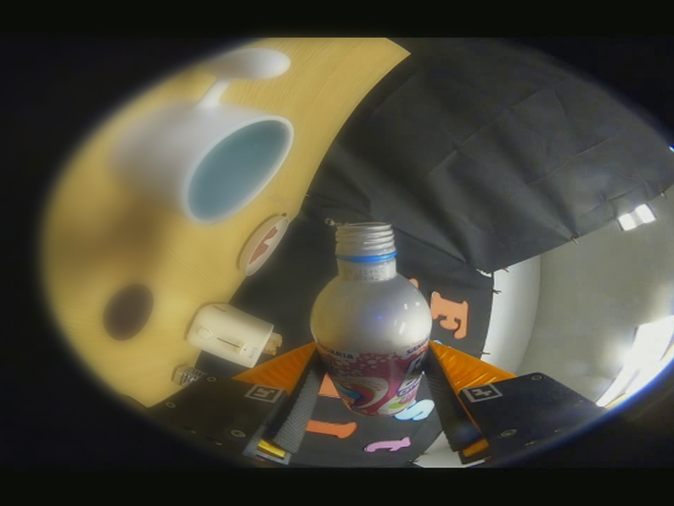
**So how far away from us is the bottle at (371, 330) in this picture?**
About 0.095 m

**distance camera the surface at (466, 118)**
About 0.511 m

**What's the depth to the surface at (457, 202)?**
About 0.792 m

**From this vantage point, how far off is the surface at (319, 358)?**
About 0.128 m

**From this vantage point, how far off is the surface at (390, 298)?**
About 0.100 m

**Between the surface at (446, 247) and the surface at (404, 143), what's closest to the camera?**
The surface at (404, 143)

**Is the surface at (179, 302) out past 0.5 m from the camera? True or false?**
False

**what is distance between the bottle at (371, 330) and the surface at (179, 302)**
About 0.323 m

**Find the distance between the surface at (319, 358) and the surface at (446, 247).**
About 1.031 m

